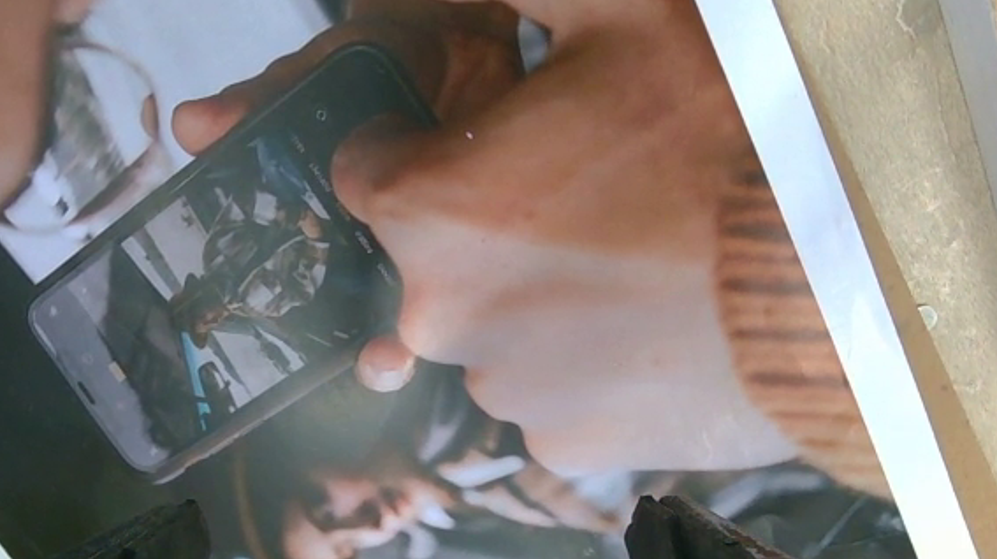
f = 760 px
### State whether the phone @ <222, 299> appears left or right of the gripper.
left

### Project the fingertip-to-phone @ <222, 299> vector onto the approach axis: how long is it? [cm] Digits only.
8.4

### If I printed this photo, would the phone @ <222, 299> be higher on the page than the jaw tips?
yes

